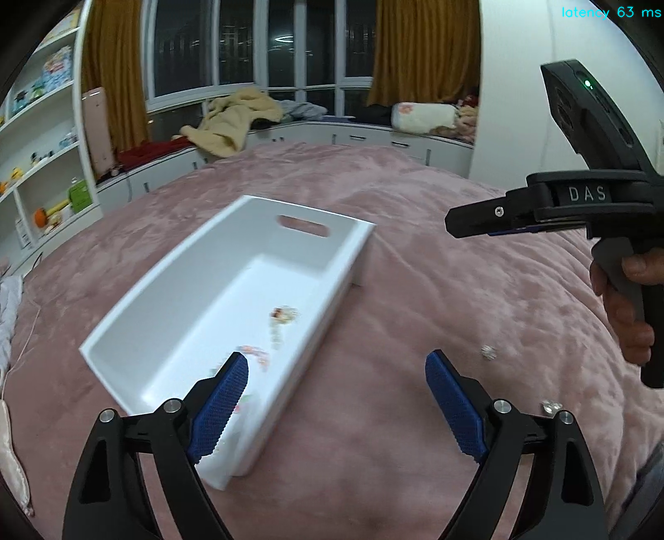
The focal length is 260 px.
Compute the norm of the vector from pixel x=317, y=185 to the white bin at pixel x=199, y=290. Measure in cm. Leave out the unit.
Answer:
36.5
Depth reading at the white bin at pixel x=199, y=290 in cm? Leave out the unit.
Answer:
28.3
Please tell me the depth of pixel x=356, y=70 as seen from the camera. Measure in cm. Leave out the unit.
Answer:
187.9
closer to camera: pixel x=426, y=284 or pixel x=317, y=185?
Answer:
pixel x=426, y=284
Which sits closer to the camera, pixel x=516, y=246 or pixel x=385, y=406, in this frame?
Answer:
pixel x=385, y=406
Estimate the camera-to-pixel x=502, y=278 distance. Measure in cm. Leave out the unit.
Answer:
37.6
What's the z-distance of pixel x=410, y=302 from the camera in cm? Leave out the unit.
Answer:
33.4
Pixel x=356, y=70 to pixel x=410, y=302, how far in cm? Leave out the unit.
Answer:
268.3
